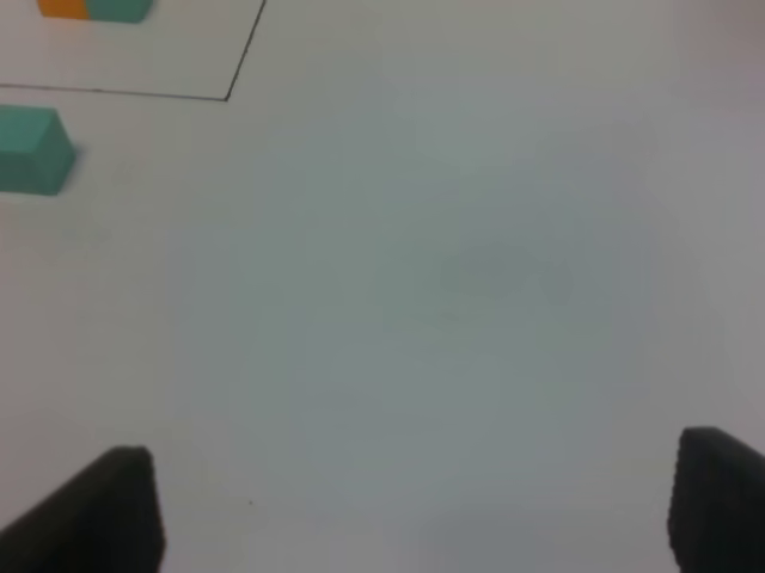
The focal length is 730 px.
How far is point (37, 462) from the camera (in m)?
0.363
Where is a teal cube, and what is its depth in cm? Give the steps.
Location: (29, 148)
Opposite edges: (38, 108), (38, 193)
Apparent size = 193 - 108 = 85 px
Physical size ≈ 5.5 cm
Depth = focal length * physical size / apparent size = 730 * 5.5 / 85 = 47.2 cm
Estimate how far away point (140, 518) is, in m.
0.111
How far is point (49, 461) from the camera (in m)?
0.364
